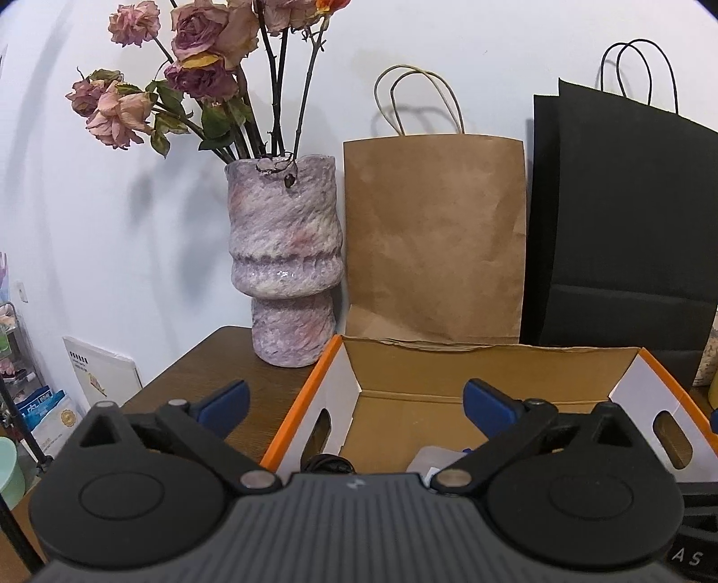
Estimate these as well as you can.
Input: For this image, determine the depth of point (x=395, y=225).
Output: 35.9 centimeters
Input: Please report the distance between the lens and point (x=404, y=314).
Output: 38.0 centimeters
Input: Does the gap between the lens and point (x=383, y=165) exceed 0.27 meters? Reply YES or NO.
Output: YES
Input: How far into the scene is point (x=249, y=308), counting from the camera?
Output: 51.8 centimeters
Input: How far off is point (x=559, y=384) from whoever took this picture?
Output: 29.2 centimeters
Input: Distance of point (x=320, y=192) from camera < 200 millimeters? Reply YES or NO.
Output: NO
